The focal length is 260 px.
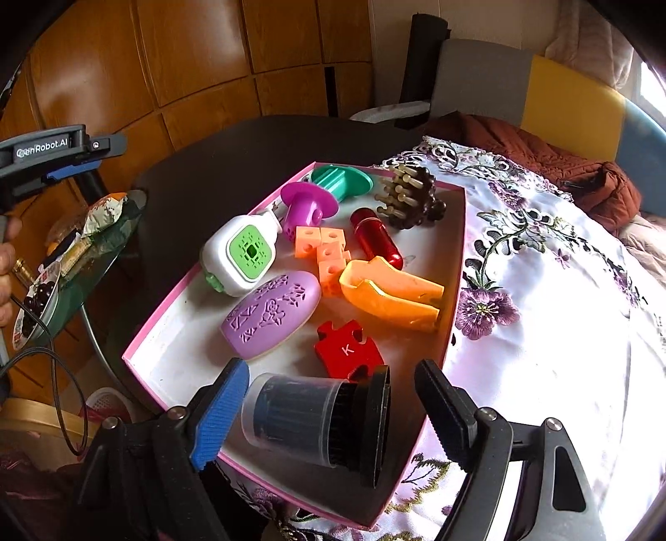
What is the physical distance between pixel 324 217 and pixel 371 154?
0.714 feet

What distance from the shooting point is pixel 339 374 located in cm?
13.7

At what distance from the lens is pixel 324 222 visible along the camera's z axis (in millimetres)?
250

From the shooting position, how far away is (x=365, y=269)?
16.6cm

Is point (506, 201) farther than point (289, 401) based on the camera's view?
Yes

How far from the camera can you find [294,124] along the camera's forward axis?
0.558 meters

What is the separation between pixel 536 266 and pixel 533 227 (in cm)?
8.1

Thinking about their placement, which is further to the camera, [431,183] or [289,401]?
[431,183]

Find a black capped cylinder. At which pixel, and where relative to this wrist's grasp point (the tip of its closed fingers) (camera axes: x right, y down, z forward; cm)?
(316, 420), offset (-0.6, 1.2, -4.3)

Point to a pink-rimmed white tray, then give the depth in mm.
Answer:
[167, 333], 169 mm

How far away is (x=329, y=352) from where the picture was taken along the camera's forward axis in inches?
5.74

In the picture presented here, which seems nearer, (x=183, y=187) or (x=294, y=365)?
(x=294, y=365)

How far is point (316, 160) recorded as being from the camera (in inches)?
14.47

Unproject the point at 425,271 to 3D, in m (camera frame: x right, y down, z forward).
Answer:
(0.076, -0.016, 0.197)

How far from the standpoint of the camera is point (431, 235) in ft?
0.738

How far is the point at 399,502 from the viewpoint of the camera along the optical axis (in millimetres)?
100

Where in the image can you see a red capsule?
[375, 239]

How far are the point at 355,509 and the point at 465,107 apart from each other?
110.0 centimetres

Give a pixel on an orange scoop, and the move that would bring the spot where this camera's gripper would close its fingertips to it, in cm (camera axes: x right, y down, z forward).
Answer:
(391, 291), offset (3.8, -3.6, 3.2)

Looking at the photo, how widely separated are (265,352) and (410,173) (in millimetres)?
190

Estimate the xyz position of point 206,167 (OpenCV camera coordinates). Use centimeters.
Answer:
(-25.6, -25.4, 43.6)
